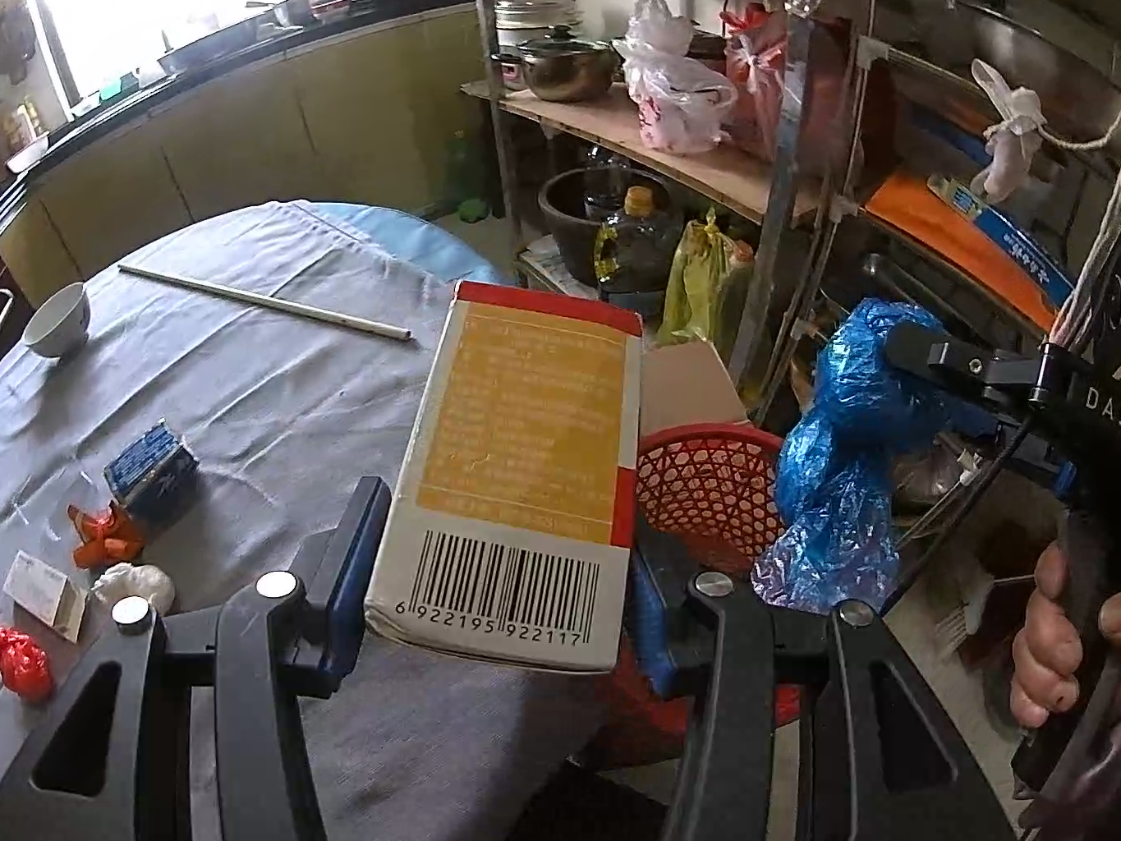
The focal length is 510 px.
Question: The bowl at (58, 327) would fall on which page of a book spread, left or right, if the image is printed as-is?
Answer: left

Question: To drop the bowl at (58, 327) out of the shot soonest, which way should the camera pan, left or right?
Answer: right

